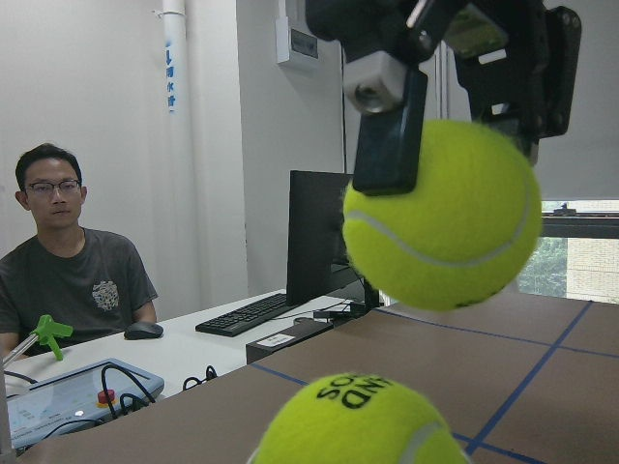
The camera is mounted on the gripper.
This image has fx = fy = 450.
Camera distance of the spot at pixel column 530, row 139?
21.2 cm
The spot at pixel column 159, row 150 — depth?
261.3 cm
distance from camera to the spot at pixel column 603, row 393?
63.5 cm
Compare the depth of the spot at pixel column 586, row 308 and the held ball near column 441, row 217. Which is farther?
the spot at pixel column 586, row 308
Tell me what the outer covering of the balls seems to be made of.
The balls seem to be covered in fuzzy felt.
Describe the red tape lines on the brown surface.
The tape lines on the brown surface are blue, not red.
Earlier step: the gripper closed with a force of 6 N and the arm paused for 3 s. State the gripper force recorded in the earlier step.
The gripper closed with a force of 6 N.
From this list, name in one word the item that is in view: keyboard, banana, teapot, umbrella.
Keyboard
